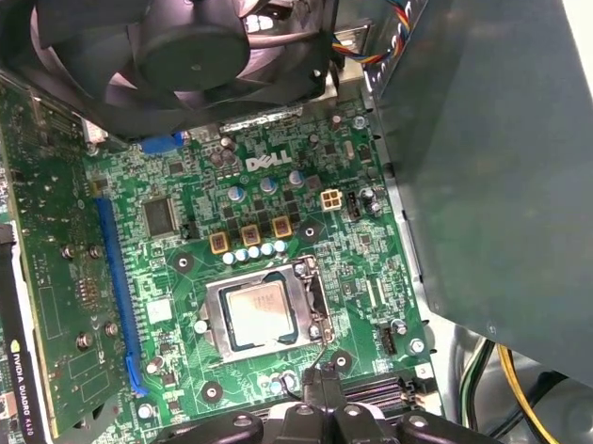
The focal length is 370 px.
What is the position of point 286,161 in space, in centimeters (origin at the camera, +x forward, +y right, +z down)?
(21.9, -0.6, -3.6)

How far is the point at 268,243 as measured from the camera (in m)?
0.21

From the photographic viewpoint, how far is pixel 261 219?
0.22 meters

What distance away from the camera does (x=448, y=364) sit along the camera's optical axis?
21.7cm

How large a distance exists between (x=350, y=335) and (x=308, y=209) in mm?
76

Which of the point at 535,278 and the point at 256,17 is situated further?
the point at 256,17

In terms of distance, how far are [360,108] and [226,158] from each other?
0.276 feet

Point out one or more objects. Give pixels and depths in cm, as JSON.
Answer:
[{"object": "green board", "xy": [360, 268], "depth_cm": 21.4}, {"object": "cpu", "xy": [260, 312], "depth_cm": 20.6}, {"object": "power supply", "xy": [501, 166], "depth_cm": 11.4}, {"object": "graphics card", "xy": [40, 277], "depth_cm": 15.1}, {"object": "black fan", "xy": [181, 51], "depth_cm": 11.4}]

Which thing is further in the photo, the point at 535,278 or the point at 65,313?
the point at 65,313

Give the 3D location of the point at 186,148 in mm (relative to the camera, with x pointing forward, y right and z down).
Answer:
(221, -65, -44)

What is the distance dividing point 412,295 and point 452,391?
6.1 cm

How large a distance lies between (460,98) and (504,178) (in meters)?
0.03

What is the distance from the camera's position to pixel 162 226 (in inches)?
8.48

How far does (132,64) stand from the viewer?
0.13 metres

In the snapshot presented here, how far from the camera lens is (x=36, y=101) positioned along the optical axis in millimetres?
176

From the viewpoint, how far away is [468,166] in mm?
135

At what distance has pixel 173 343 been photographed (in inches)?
8.33

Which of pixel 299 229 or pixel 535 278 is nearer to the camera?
pixel 535 278
